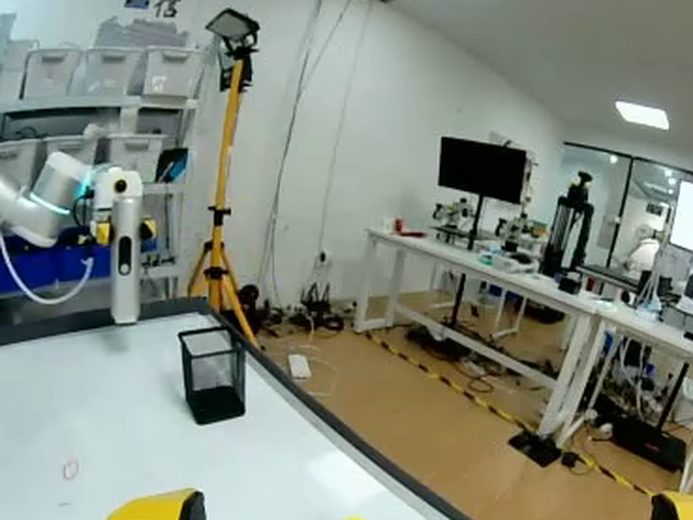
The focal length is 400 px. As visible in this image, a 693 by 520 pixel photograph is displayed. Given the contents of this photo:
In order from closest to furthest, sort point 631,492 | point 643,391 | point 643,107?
point 631,492, point 643,391, point 643,107

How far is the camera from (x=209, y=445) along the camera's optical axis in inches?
16.16

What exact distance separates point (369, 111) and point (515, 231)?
1524 mm

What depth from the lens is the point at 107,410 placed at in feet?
1.441

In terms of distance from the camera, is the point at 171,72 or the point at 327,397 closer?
the point at 171,72

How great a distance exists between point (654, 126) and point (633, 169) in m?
0.950

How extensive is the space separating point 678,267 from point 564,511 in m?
2.031

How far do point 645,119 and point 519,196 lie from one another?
117.23 inches

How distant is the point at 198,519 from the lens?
0.082 metres

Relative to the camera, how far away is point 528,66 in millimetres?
3563

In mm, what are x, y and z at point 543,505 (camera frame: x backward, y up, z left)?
(-1200, -967, -755)

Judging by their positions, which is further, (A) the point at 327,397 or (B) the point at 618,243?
(B) the point at 618,243

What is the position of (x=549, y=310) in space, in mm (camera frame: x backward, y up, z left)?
(-3844, -505, -2173)

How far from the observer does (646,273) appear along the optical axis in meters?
2.207

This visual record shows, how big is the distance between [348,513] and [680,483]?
80.71 inches

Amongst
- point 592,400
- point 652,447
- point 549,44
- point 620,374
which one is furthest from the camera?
point 549,44

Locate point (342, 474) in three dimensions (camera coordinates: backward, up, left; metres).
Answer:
(-0.391, -0.232, 0.012)

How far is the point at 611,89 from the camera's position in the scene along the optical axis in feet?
10.646

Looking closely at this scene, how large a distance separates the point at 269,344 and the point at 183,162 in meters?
1.238

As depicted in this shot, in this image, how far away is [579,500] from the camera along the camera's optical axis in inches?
47.55

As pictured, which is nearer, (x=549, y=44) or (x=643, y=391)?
(x=643, y=391)

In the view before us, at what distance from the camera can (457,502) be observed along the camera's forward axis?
124.8 cm

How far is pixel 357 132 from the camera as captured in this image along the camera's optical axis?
3.085m
